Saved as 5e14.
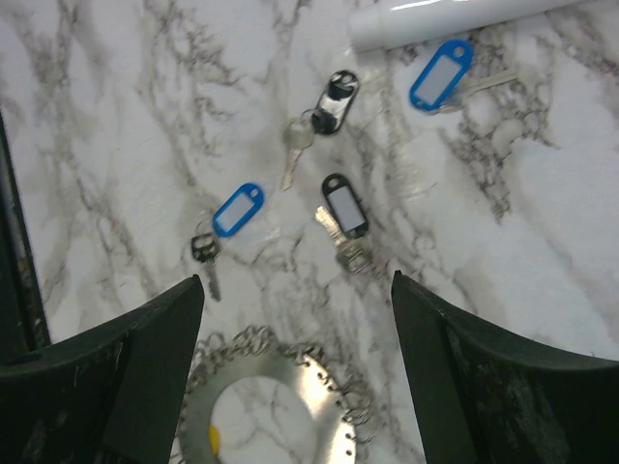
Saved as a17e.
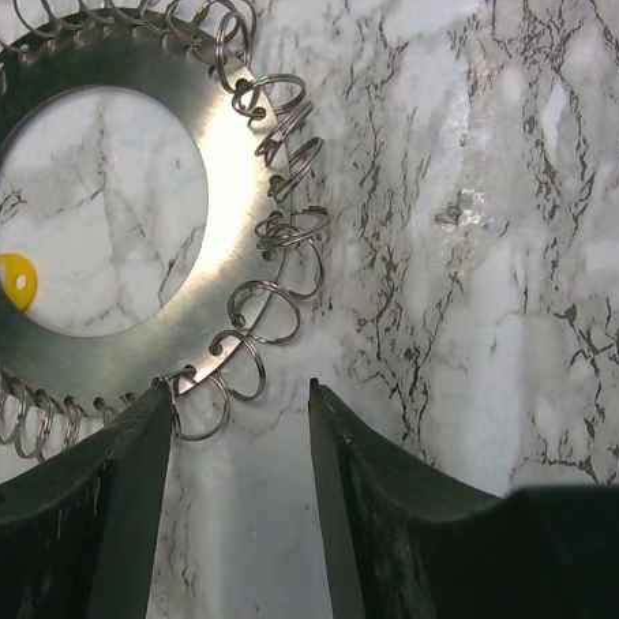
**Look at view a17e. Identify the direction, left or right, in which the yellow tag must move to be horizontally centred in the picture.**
Right.

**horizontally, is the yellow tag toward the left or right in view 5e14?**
Left.

